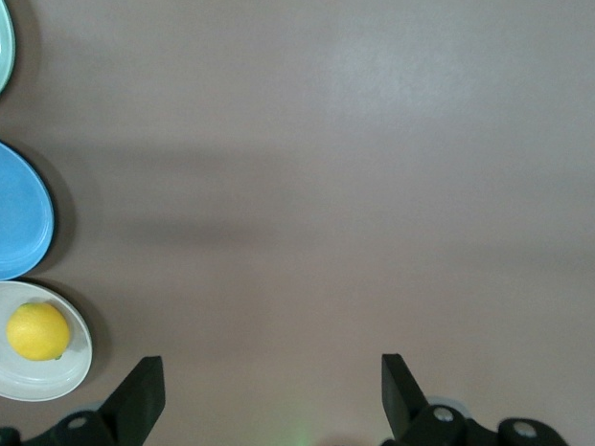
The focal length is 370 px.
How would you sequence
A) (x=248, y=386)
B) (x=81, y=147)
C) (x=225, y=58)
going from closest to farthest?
(x=225, y=58) < (x=81, y=147) < (x=248, y=386)

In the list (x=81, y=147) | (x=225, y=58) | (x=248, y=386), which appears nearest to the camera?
(x=225, y=58)

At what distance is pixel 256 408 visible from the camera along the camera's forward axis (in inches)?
22.41

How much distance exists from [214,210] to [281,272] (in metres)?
0.123

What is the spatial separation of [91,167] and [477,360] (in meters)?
0.601

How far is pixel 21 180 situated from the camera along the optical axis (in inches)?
18.15

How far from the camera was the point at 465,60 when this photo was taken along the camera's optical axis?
0.431 metres

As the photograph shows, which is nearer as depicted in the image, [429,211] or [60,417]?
[429,211]

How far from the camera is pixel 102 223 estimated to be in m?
0.489

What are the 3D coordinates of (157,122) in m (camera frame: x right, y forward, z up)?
(-0.171, 0.452, 0.123)

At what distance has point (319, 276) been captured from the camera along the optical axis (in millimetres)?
509

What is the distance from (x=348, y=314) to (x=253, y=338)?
14.1 cm

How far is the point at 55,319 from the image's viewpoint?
0.490 m

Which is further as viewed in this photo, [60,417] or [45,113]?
[60,417]

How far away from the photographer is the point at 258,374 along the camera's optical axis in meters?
0.553

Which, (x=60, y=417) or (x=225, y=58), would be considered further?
(x=60, y=417)

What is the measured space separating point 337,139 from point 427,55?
0.140m

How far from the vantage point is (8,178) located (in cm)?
46.0

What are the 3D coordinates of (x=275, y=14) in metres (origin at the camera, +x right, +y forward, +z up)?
(-0.025, 0.419, 0.236)

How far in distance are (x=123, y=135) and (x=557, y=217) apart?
1.862 ft

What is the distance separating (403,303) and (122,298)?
0.396 metres

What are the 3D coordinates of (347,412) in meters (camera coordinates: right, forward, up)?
(0.077, 0.569, -0.295)

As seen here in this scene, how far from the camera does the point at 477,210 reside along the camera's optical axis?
48.2 centimetres
